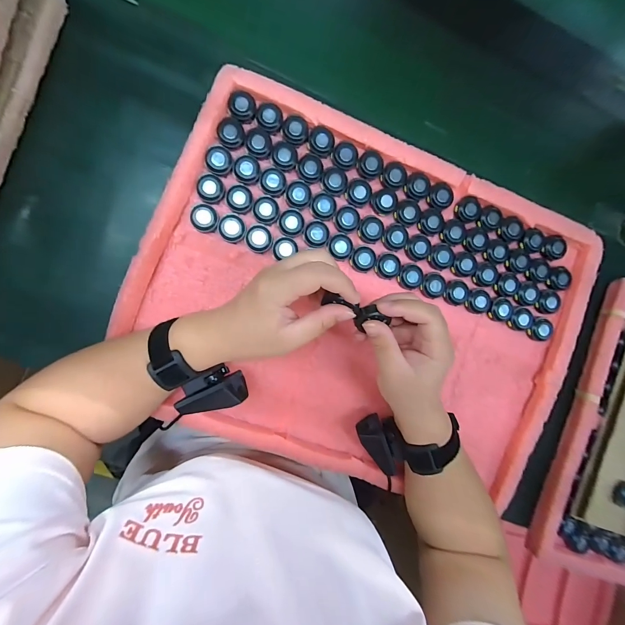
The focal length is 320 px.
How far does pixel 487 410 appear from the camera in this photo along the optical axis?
1.322 ft

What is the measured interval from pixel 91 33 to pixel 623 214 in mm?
706

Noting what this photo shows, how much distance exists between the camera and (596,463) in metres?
0.406

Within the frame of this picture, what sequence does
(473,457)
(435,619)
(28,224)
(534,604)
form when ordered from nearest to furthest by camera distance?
(435,619) < (28,224) < (473,457) < (534,604)

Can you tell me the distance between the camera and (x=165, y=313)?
351 millimetres

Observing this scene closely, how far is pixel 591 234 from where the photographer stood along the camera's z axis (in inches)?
15.82

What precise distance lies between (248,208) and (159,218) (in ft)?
0.299

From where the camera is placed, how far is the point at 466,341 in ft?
1.304

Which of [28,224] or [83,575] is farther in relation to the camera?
[28,224]

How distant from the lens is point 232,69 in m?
0.333

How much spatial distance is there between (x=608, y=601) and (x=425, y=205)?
1.073 metres

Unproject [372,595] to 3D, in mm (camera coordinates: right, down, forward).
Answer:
(48, 225, 253)

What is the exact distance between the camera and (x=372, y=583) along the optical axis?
0.260m

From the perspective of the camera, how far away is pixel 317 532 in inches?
10.77

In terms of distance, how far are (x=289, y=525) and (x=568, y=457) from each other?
0.385 metres

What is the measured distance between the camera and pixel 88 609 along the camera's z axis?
6.48 inches

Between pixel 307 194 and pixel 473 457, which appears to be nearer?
pixel 307 194

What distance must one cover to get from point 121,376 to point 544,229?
0.495m

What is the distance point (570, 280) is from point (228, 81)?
0.464m

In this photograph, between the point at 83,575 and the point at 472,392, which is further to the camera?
the point at 472,392

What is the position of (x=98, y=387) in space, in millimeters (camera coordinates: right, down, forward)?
(-191, 67, 284)

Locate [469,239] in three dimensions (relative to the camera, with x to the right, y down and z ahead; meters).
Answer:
(0.187, -0.087, 0.380)

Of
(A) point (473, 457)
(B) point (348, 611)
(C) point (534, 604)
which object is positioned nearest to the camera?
(B) point (348, 611)
